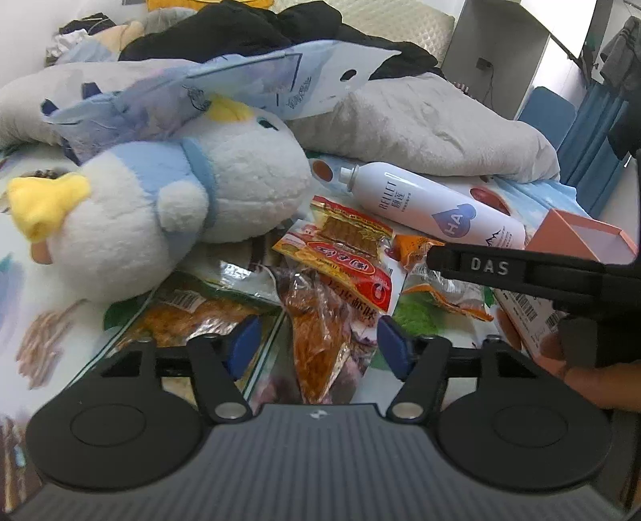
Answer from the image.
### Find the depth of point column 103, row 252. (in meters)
Somewhere near 0.127 meters.

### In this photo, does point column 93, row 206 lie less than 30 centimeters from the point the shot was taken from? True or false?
True.

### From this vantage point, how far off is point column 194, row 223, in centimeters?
Looks like 16.5 centimeters.

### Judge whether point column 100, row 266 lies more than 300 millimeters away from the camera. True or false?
False.

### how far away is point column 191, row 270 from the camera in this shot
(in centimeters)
21.2 centimeters, roughly.

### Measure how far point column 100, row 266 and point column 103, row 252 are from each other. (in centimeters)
Around 0.9 centimeters, point to point.

